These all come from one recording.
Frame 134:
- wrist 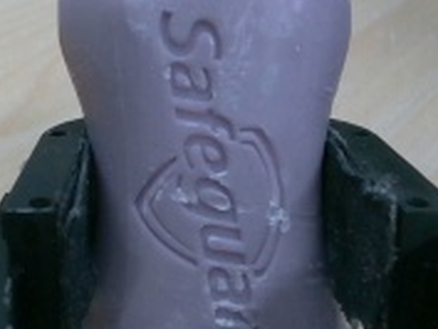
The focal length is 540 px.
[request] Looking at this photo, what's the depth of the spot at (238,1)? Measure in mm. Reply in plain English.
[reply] Roughly 76 mm from the viewpoint.
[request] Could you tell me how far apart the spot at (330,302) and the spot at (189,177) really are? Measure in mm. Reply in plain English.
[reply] Approximately 31 mm.
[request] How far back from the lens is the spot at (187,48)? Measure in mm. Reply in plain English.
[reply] Roughly 77 mm from the viewpoint.
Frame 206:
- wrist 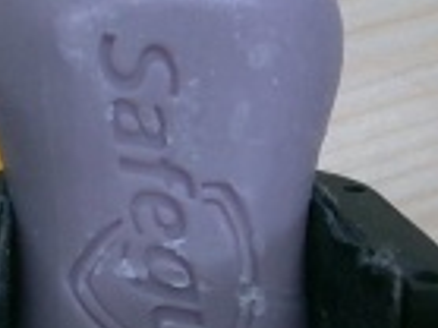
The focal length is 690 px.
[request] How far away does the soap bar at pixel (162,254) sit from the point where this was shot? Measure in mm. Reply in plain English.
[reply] Estimated at 80 mm.
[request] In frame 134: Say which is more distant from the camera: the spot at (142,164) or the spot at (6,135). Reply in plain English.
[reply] It's the spot at (6,135).
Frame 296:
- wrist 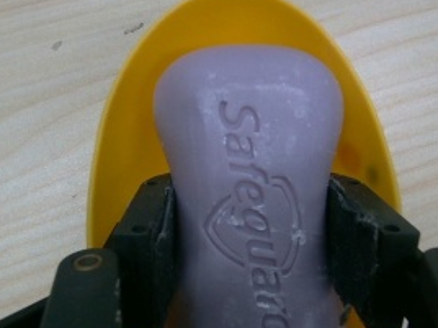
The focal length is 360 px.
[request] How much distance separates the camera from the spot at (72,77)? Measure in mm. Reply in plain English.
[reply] About 151 mm.
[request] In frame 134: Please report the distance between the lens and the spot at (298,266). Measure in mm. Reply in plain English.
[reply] Roughly 85 mm.
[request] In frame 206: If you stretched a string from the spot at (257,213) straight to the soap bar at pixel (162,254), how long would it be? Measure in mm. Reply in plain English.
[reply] Roughly 12 mm.
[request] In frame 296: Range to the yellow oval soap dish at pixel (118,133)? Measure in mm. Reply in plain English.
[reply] It's about 96 mm away.
